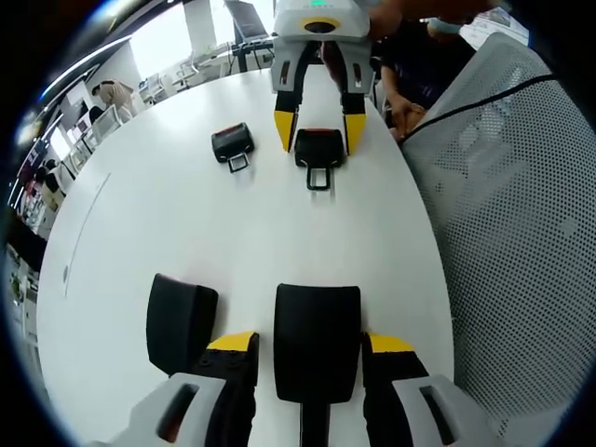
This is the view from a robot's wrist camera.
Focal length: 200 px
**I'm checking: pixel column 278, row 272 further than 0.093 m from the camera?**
Yes

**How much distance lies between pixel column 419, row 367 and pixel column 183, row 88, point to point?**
4.038 m

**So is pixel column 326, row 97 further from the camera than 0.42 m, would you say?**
No

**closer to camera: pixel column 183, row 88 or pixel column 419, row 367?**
Pixel column 419, row 367

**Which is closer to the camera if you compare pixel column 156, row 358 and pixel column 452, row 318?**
Pixel column 156, row 358

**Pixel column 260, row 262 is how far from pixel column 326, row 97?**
0.314 m

